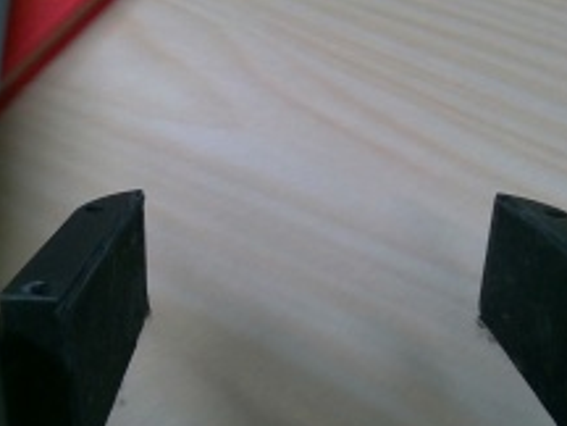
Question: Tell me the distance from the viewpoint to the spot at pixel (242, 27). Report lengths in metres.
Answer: About 0.168m.

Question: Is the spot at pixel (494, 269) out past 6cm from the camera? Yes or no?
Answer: Yes.

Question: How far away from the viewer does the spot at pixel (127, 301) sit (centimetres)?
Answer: About 8.8cm.

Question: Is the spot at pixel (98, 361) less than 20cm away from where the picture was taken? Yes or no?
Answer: Yes.

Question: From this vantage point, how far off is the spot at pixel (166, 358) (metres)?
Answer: About 0.122m.

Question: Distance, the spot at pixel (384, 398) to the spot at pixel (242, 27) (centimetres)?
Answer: About 11.0cm.

